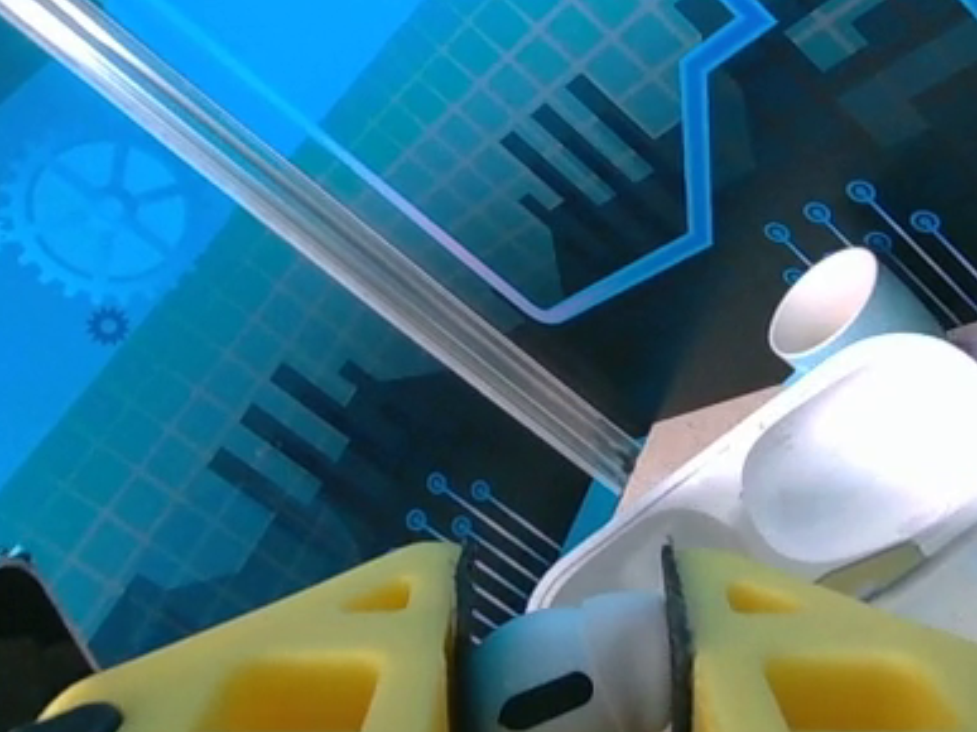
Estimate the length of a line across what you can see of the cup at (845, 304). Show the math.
Actual size ≈ 8.8 cm
Edges: (771, 325), (907, 288)
Size in pixels = √((907 - 771)² + (325 - 288)²) = 141 px
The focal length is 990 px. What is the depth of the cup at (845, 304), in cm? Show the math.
Distance = focal length · actual size / size in pixels = 990 · 8.8 / 141 = 61.8 cm
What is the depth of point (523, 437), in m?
0.93
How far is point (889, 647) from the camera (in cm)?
6.9
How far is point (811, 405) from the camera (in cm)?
10.7
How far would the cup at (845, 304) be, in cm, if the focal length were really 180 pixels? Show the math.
Distance = focal length · actual size / size in pixels = 180 · 8.8 / 141 = 11.2 cm
